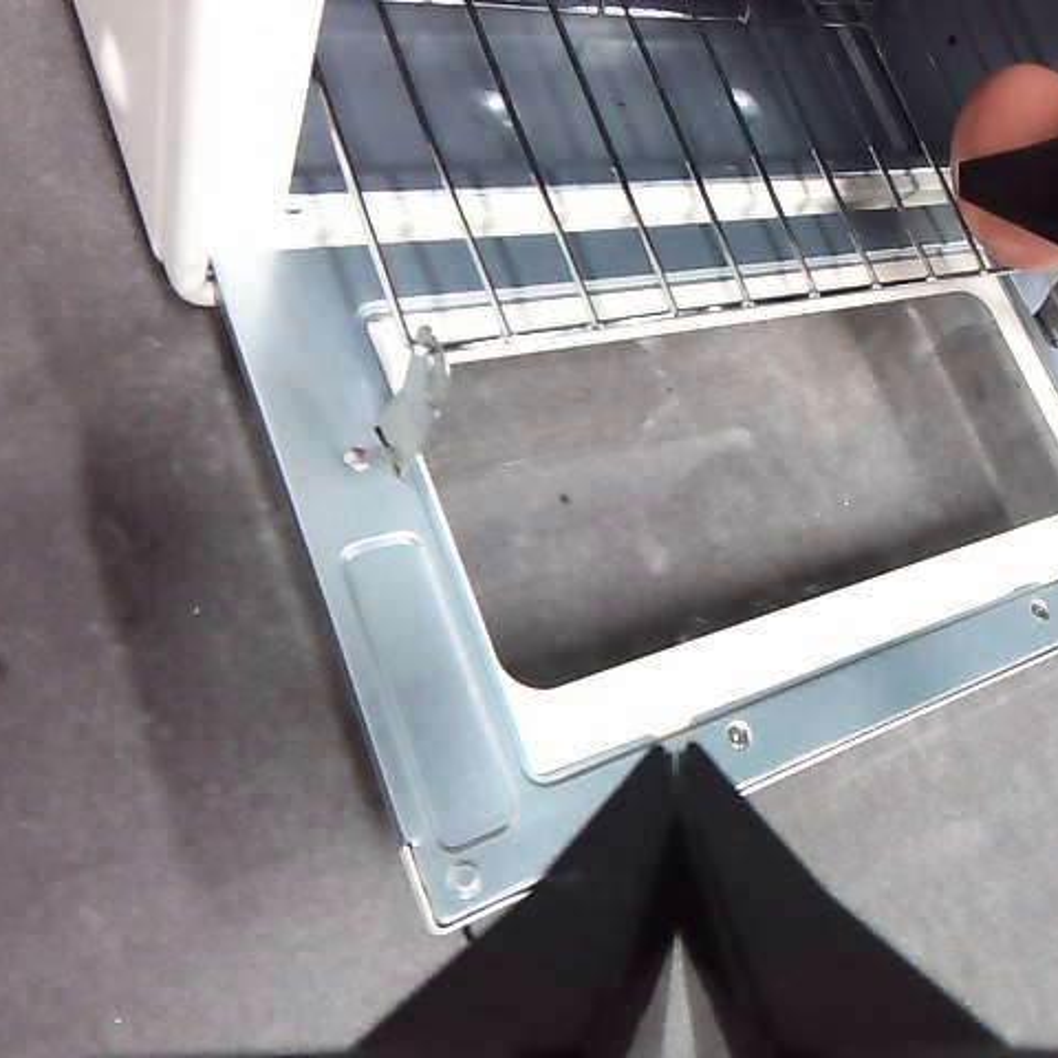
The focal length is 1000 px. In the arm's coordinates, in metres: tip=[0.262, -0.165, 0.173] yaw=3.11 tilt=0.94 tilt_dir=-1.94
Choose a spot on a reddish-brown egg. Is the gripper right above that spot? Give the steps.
Reddish-brown egg: pixel (1026, 104)
Where the gripper would land: (468, 910)
Error right in the image ≈ 0.119 m
Error up in the image ≈ 0.212 m
Image right, in the arm's axes = (cos(yaw), sin(yaw)) = (cos(3.11), sin(3.11)) = (-1.000, 0.032)
Image up, in the arm's axes = (-sin(yaw), cos(yaw)) = (-0.032, -1.000)
Move = error right × image right + error up × image up = 0.119 × (-1.000, 0.032) + 0.212 × (-0.032, -1.000) = (-0.126, -0.208) m
Target = tip + move = (0.262, -0.165) + (-0.126, -0.208) = (0.136, -0.373) m
Length of the move = √((-0.126)² + (-0.208)²) = 0.243 m
Lined up (within 0.02 m)? 0.243 ≥ 0.02, so no
